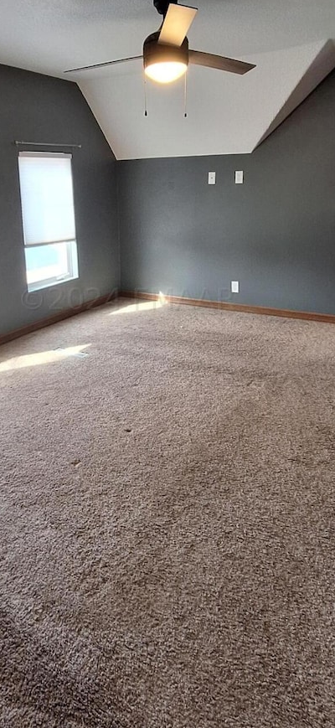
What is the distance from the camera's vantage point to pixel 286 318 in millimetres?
4598

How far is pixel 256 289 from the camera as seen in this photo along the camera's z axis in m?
4.70

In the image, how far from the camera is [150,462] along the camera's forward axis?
2.37 metres

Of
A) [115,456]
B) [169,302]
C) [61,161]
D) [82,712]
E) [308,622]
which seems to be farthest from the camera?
[169,302]

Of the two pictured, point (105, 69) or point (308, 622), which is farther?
point (105, 69)

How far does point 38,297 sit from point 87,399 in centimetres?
170

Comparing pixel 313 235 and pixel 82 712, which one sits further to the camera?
pixel 313 235

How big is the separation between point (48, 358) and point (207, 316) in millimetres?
1791

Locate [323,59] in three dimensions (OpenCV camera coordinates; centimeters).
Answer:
(122, -239, 332)

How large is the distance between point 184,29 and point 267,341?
2510mm

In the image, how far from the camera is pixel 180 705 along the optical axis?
1376 millimetres

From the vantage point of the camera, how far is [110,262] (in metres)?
5.17

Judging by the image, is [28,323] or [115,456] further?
[28,323]

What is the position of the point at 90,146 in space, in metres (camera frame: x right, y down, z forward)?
(-0.81, -2.31, 4.41)

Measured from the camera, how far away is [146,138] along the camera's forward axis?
14.4 feet

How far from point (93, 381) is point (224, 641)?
1955mm

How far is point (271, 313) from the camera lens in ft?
15.4

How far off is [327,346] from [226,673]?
9.29 feet

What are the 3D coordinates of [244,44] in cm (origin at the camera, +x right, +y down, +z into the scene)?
(58, -238, 310)

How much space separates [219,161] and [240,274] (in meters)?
1.18

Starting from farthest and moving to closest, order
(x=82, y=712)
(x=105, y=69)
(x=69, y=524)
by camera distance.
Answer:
(x=105, y=69)
(x=69, y=524)
(x=82, y=712)

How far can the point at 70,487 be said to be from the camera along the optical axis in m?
2.18

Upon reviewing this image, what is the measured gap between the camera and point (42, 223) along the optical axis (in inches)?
161
